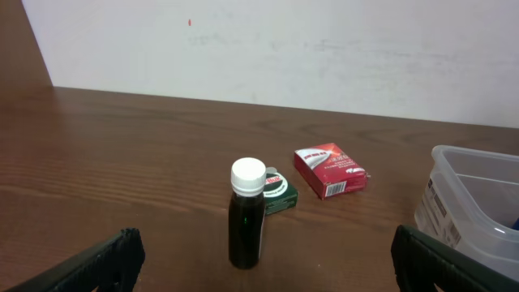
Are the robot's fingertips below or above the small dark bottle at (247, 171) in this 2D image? below
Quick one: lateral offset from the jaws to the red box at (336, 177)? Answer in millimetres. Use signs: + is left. -100
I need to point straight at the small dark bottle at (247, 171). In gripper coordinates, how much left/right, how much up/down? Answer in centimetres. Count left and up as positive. 1.0, -4.1
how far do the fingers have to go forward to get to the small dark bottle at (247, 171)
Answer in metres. 0.113
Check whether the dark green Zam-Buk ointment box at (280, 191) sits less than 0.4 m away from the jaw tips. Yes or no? yes
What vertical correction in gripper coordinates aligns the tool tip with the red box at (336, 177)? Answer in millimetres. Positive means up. -118
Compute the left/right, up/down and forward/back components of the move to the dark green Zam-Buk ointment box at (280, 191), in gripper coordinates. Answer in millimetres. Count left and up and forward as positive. -24, -121, 196
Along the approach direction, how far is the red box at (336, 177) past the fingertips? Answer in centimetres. 22.5
